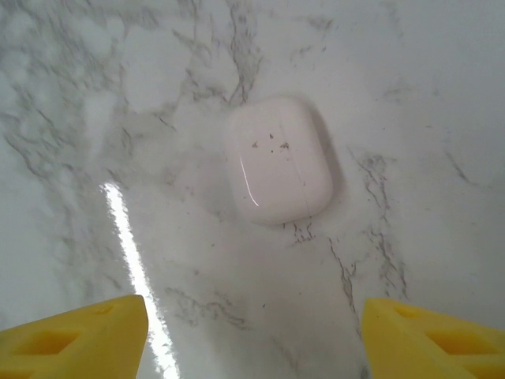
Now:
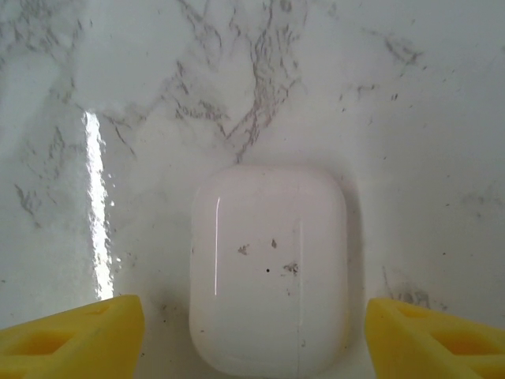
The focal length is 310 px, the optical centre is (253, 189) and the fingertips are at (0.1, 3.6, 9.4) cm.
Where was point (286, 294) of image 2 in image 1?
[286, 160]
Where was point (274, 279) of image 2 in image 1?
[277, 155]
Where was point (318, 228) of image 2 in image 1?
[294, 122]
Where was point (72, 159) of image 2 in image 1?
[137, 143]
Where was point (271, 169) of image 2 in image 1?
[258, 103]
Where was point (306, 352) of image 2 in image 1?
[307, 189]
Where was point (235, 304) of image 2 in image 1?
[258, 175]
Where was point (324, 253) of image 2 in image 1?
[302, 134]
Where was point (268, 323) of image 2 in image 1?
[281, 179]
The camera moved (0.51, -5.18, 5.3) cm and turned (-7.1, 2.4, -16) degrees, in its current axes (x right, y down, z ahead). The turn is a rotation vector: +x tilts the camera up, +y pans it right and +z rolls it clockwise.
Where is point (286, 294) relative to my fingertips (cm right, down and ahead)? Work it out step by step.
In image 1: (286, 160)
Lens distortion: small
Without the rotation = (286, 160) rotated by (7.1, -2.4, 16) degrees = (286, 130)
Disparity in y = 130 - 294 = -164 px
Pixels from centre = 130 - 189 = -59 px
Depth = (focal length · move down - pixels from centre · move ahead) / disparity = (310 · (-5.18) - (-59) · 5.3) / (-164) = (-1605.8 - (-312.7)) / (-164) = -1293.1 / (-164) = 7.9 cm
Right of the camera = (x - centre x) · depth / focal length = (286 - 253) · 7.9 / 310 = 0.8 cm
Down from the camera = (y - centre y) · depth / focal length = (294 - 189) · 7.9 / 310 = 2.7 cm
Offset = (right, down, depth) - fingertips = (0.8, 2.7, 7.9) - (0.1, 3.6, 9.4) = (0.7, -0.9, -1.5) cm
Between the fingers? maybe
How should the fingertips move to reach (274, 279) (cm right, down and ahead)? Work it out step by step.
In image 1: (277, 155)
Lens distortion: small
Without the rotation = (277, 155) rotated by (7.1, -2.4, 16) degrees = (278, 122)
Disparity in y = 122 - 279 = -157 px
Pixels from centre = 122 - 189 = -67 px
Depth = (focal length · move down - pixels from centre · move ahead) / disparity = (310 · (-5.18) - (-67) · 5.3) / (-157) = (-1605.8 - (-355.1)) / (-157) = -1250.7 / (-157) = 8.0 cm
Right of the camera = (x - centre x) · depth / focal length = (274 - 253) · 8.0 / 310 = 0.5 cm
Down from the camera = (y - centre y) · depth / focal length = (279 - 189) · 8.0 / 310 = 2.3 cm
Offset = (right, down, depth) - fingertips = (0.5, 2.3, 8.0) - (0.1, 3.6, 9.4) = (0.4, -1.3, -1.4) cm
Between the fingers? maybe
